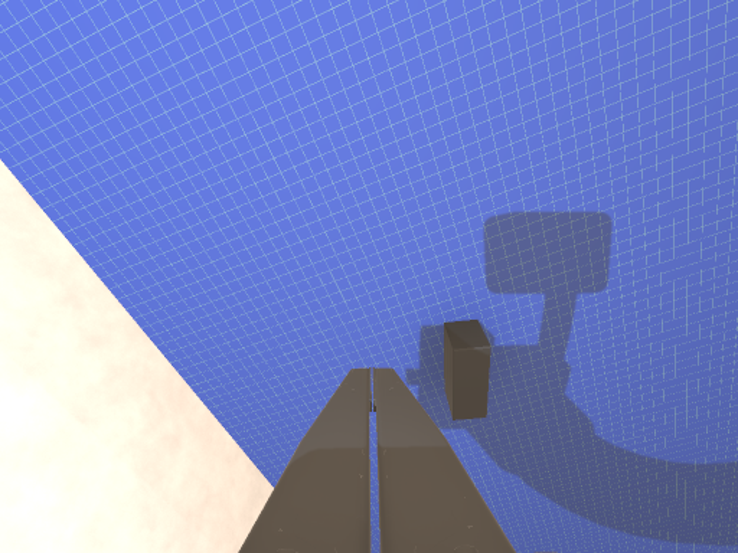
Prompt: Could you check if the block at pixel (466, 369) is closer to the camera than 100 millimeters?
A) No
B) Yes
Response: A

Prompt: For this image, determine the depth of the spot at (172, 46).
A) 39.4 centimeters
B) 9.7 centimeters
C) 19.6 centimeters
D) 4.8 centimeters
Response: C

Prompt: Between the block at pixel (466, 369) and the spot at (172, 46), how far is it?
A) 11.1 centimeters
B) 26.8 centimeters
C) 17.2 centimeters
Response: B

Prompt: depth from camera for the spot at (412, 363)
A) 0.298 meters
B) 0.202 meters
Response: A

